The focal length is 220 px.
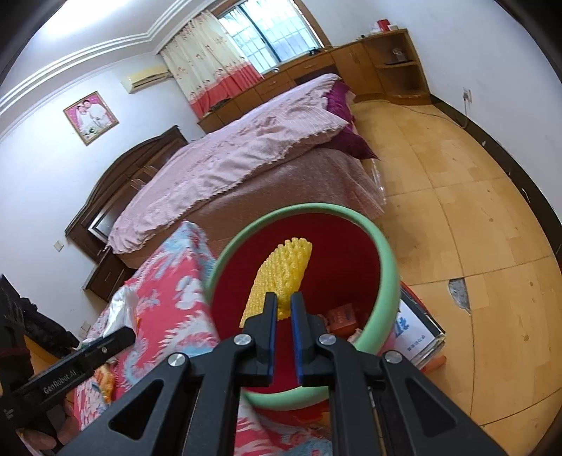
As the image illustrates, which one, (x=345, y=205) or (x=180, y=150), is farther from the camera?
(x=180, y=150)

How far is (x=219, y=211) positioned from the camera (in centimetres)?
77.1

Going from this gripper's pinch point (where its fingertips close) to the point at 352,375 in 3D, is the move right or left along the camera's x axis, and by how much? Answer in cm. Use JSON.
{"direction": "right", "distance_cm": 2.1}

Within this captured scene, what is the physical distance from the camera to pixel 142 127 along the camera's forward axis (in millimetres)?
2087

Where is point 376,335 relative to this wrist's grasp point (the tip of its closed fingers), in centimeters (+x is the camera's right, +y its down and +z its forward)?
(6.5, 2.8, 0.1)

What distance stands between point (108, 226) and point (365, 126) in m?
2.57

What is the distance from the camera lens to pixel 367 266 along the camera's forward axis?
0.28m

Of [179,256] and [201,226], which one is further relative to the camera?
[201,226]

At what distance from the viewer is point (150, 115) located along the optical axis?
2185 millimetres

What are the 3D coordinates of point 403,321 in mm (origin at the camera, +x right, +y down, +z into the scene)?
(222, 142, 331)

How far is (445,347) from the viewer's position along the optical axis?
43.3 centimetres

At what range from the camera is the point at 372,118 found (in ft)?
5.37

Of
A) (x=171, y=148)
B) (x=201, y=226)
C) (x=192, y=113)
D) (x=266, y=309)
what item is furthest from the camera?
(x=192, y=113)

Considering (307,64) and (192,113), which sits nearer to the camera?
(307,64)

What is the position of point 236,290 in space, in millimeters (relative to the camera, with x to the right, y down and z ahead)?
(-69, 71, 317)

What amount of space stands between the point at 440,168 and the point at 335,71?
2.05 metres

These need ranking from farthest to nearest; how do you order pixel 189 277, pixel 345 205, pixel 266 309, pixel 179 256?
pixel 345 205, pixel 179 256, pixel 189 277, pixel 266 309

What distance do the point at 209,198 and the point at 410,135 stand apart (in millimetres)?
1389

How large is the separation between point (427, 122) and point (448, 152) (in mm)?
534

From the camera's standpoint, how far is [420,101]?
1406 millimetres

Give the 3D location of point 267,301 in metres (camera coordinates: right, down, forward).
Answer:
(-0.008, 0.030, 0.111)

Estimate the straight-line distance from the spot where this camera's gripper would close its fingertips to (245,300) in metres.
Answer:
0.21

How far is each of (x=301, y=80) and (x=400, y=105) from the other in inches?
51.36

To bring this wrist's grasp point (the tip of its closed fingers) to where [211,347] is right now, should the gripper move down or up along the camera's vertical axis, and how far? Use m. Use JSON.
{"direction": "down", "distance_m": 0.058}

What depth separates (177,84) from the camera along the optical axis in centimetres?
254.3

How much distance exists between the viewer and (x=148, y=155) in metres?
2.15

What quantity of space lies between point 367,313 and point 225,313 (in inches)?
9.62
